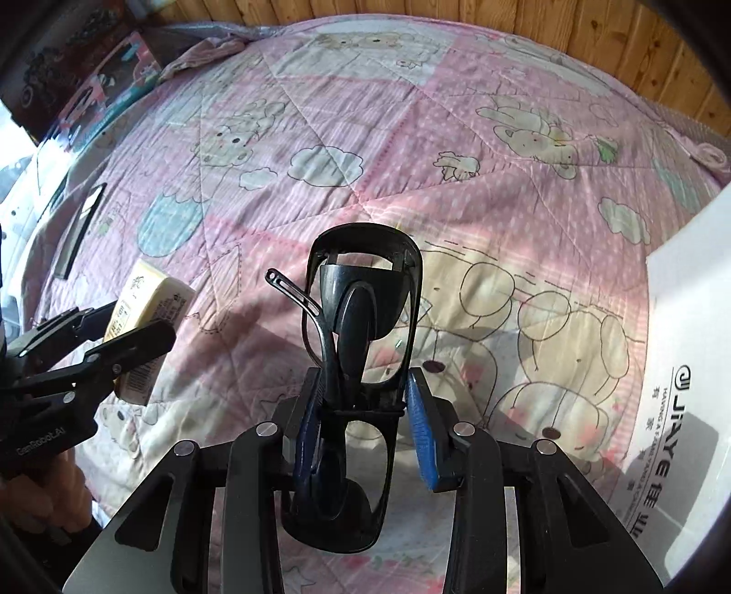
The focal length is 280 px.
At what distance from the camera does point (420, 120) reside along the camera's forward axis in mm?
216

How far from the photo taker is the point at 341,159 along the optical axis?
0.211m

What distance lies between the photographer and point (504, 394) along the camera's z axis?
5.62 inches

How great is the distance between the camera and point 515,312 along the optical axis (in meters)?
0.155

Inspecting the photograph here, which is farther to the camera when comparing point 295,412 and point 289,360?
point 289,360

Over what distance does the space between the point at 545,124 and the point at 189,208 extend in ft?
1.206

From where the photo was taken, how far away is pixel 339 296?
0.357 feet

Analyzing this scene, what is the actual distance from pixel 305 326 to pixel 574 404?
0.174 m

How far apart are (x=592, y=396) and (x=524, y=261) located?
0.340 ft

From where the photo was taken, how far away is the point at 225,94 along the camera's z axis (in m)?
0.298

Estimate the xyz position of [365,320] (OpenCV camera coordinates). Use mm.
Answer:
(1, 6, 108)

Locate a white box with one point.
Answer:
[685, 366]

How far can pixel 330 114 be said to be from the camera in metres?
0.235

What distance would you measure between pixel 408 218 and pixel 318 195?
0.071 meters

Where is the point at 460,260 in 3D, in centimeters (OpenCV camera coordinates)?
(6.3, -2.7, 17.1)

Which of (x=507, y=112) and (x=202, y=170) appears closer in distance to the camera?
(x=507, y=112)

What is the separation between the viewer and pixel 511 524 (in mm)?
107

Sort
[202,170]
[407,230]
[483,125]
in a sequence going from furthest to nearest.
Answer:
[202,170] > [483,125] > [407,230]
